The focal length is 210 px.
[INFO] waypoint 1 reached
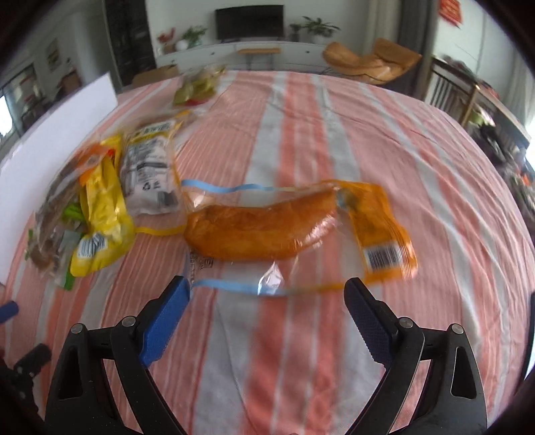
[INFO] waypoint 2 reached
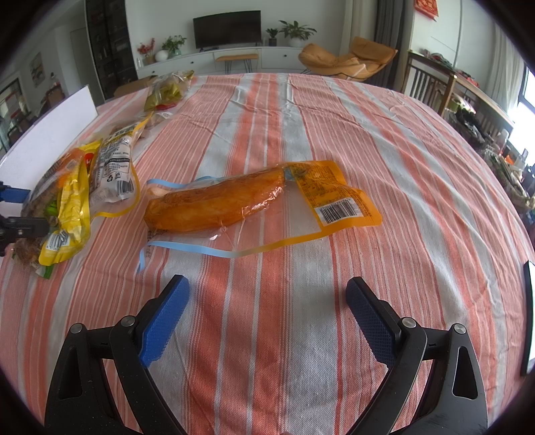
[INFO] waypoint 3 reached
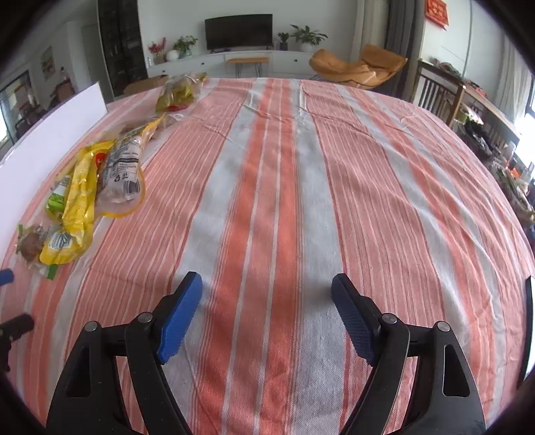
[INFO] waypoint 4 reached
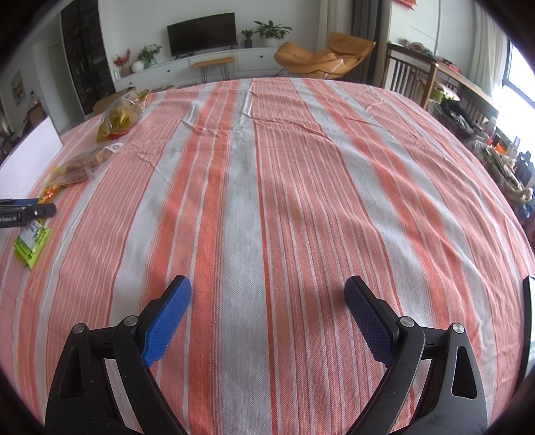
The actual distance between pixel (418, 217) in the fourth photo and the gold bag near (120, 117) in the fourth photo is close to 14.3 inches.
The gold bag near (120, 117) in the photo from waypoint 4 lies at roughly 8.2 inches from the camera.
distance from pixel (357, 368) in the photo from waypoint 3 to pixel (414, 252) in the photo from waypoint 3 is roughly 3.6 inches
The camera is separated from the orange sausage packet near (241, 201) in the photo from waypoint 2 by 5.2 inches.
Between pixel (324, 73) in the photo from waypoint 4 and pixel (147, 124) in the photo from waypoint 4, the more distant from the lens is pixel (324, 73) in the photo from waypoint 4.
